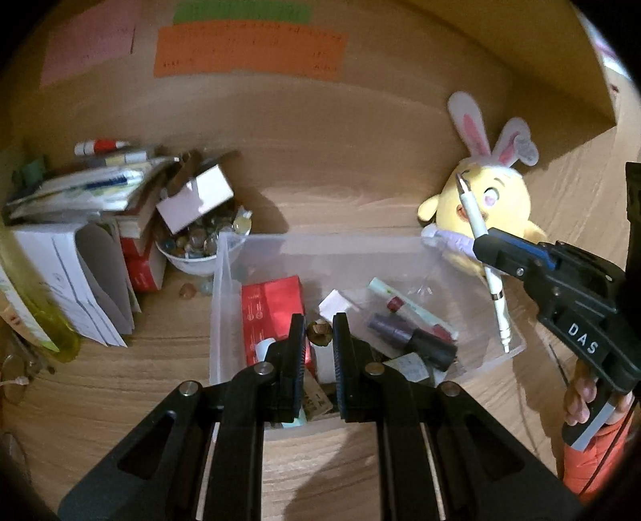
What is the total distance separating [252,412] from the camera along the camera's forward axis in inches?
2.30

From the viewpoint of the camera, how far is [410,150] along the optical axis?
0.318m

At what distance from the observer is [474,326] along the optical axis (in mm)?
231

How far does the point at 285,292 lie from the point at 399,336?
0.355 feet

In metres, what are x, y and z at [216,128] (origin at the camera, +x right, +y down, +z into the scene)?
(-0.114, -0.144, 0.227)

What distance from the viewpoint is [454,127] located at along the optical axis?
302 millimetres

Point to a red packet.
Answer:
(271, 309)

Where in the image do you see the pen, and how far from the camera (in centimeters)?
[494, 283], 14.1 centimeters

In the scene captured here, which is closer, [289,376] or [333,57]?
[289,376]

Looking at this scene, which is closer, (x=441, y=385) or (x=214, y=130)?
(x=441, y=385)

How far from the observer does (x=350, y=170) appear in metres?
0.317

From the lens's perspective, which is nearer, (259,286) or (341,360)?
(341,360)

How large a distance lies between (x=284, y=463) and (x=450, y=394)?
0.150 meters

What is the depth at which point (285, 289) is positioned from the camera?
0.708ft

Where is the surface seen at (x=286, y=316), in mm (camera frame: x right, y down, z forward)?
(-28, 48, 202)

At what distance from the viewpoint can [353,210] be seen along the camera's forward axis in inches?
14.24

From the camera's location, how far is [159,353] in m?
0.180

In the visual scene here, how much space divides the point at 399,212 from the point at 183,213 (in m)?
0.323

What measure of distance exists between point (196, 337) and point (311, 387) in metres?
0.121
